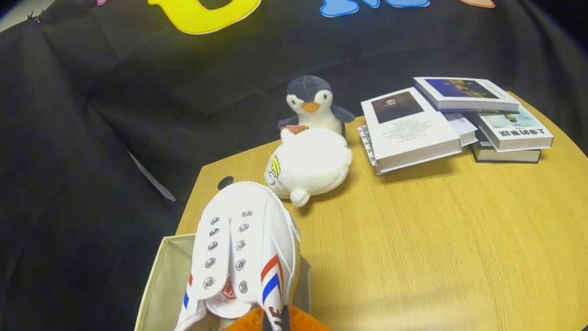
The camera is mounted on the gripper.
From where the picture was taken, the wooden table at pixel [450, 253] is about 316 mm away.
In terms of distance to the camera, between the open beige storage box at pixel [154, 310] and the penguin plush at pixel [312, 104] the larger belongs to the penguin plush.
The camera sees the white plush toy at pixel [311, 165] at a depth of 473 mm.
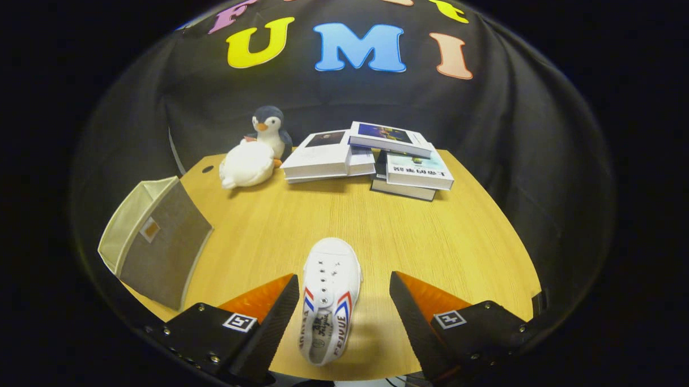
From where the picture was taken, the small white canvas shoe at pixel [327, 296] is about 204 mm away.
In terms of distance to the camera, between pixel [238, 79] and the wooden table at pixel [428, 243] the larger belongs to pixel [238, 79].
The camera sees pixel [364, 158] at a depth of 486 mm.
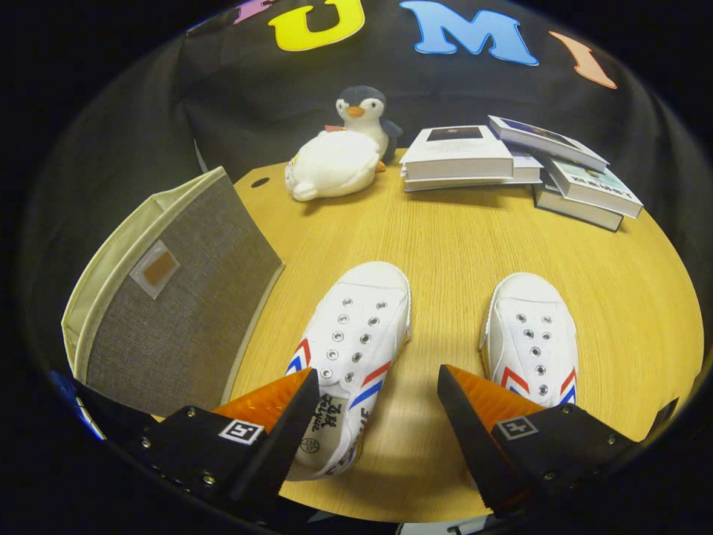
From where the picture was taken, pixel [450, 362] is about 201 mm away.
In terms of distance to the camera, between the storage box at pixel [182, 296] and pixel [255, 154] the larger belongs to pixel [255, 154].
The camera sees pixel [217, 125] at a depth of 651 mm.
